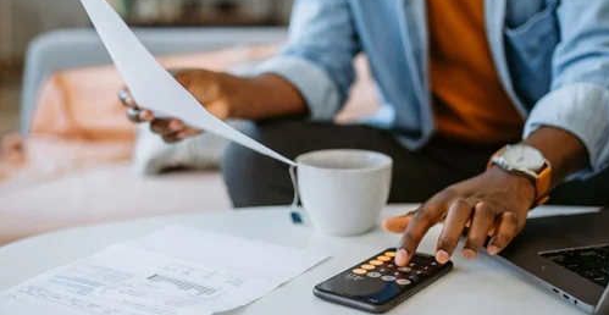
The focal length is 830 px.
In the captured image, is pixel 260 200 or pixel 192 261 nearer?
pixel 192 261

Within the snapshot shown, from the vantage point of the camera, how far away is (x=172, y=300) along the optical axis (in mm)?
577

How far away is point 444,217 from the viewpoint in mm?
693

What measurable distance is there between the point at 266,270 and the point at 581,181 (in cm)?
57

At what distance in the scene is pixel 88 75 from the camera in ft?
6.11

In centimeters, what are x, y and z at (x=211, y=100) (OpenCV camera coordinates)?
(-11, -7, 97)

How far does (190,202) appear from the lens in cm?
136

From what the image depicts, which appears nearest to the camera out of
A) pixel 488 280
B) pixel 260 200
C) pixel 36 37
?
pixel 488 280

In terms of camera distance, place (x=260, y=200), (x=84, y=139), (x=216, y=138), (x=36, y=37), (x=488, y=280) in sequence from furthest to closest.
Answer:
(x=36, y=37) > (x=84, y=139) > (x=216, y=138) > (x=260, y=200) > (x=488, y=280)

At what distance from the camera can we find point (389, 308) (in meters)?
0.57

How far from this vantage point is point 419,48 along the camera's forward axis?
1.13 meters

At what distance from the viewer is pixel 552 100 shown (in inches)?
34.3

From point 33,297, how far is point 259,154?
0.41 m

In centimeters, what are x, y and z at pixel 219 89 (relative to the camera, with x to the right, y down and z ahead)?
(-10, -8, 97)

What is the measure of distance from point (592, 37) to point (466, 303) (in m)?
0.49

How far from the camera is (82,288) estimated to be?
1.99 feet

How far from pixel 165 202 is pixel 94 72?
24.5 inches

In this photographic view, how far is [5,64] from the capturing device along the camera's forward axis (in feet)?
12.6

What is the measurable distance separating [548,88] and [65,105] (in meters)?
1.09

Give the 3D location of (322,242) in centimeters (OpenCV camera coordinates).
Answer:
(2, 8, 74)

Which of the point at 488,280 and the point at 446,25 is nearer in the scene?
the point at 488,280

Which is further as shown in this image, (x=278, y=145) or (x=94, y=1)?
(x=278, y=145)

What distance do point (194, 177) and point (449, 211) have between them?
895 mm
